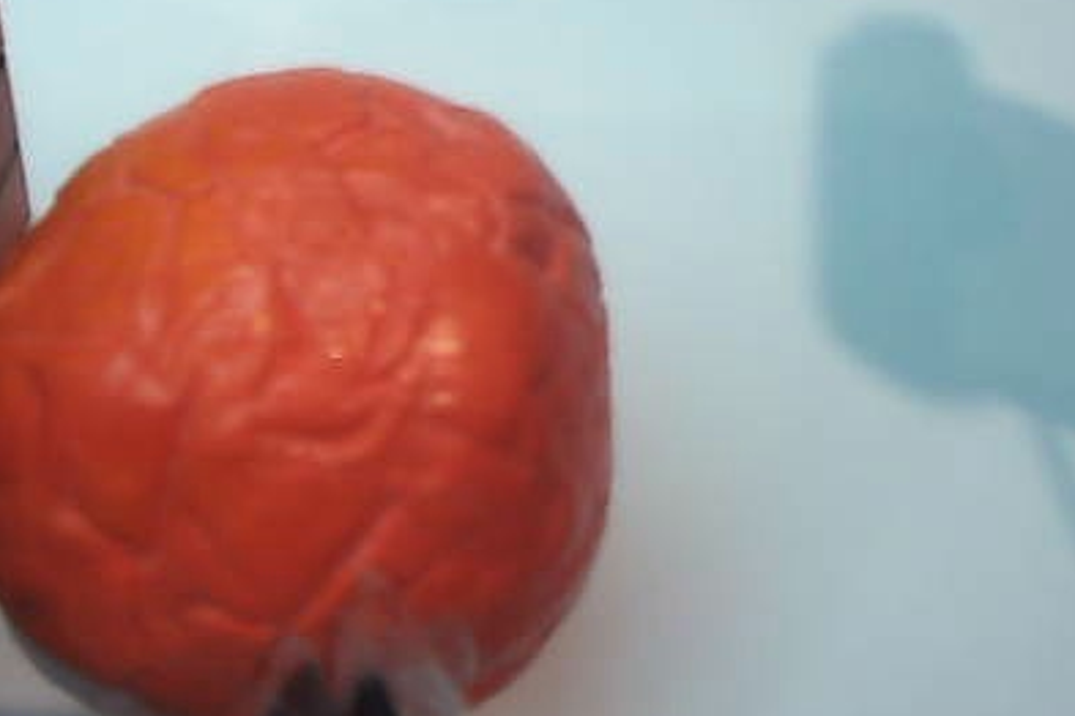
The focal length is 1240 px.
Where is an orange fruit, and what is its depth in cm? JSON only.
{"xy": [285, 370], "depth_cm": 11.1}
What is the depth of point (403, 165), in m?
0.124
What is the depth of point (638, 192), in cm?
21.9
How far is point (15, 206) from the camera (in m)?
0.182
